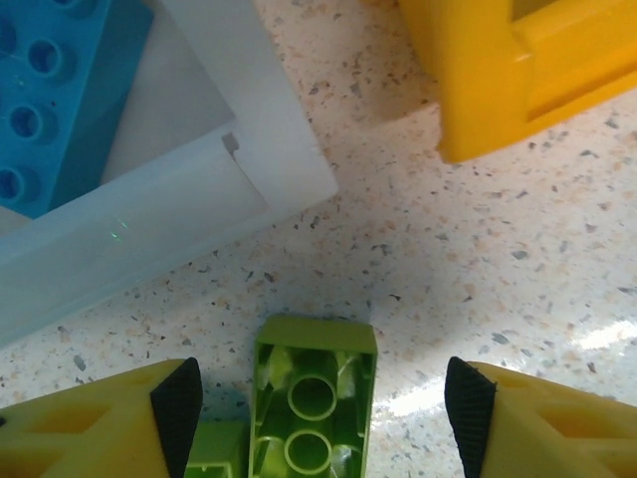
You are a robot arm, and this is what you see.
How far is the green brick near column 314, row 398 from my fingertips? Answer in a sentence.
=> Distance is 16 mm.
Please estimate how far the yellow bin near column 498, row 90 lies ahead of the gripper tips along its pointing axis. Tell me briefly.
=> About 6 mm.
Along the approach direction, how far must the gripper still advance to reach the blue brick near column 60, row 100? Tell me briefly.
=> 32 mm from the fingertips.
To get the tool pointing straight at the yellow bin near column 498, row 90, which way do I go and by how much? Tell me briefly.
=> Just 31 mm right and 65 mm up.
For the fingers to point straight at the blue brick near column 60, row 100, how much horizontal and vertical travel is needed? Answer in a sentence.
=> Shift 66 mm left and 60 mm up.
Is the fingertip distance to the white-grey bin near column 199, row 199 shorter than 74 mm? (yes/no)
=> yes
